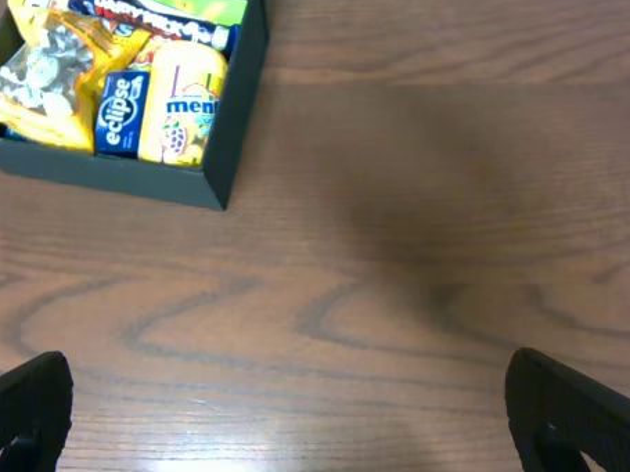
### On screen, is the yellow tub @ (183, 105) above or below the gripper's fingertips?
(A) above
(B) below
A

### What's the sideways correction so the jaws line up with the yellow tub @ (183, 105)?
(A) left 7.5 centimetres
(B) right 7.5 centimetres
A

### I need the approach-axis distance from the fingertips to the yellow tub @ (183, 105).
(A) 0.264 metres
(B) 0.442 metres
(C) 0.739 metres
A

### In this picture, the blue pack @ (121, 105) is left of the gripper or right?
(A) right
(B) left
B

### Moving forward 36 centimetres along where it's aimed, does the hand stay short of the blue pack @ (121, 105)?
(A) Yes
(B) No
B

